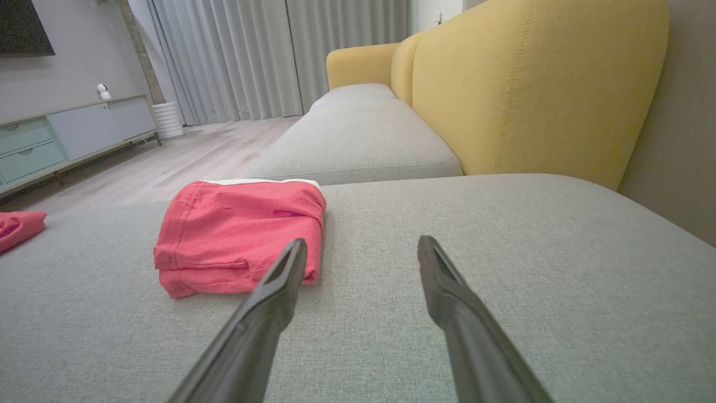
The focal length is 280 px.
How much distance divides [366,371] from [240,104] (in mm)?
4159

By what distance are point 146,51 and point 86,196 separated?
2.216 metres

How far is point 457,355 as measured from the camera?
72mm

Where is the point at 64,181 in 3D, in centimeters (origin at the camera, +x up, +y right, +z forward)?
(33.7, -231.9, 207.4)

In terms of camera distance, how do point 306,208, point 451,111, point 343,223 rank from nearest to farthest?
point 306,208
point 343,223
point 451,111

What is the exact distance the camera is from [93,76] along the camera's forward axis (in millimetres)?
2407

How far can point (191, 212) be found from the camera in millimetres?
266

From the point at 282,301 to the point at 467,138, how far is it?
2.289 feet

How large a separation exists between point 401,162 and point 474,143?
0.174m

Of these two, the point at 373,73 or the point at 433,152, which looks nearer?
the point at 433,152

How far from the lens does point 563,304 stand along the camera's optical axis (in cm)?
21.1

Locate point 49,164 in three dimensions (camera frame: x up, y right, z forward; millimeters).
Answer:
(403, -2090, 1764)

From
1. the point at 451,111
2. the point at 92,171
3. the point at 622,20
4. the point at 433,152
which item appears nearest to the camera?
the point at 622,20

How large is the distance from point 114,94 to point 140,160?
0.925 meters

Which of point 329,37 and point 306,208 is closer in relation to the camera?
point 306,208

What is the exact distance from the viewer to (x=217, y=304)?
0.235 m

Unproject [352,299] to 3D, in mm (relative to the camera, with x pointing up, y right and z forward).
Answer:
(-62, -5, 228)

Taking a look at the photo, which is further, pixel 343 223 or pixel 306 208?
pixel 343 223

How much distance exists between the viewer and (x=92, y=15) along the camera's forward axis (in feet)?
7.768

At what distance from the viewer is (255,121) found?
140.36 inches

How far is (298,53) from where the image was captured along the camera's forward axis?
3350 mm

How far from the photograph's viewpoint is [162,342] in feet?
0.686

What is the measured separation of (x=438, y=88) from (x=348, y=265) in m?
0.903
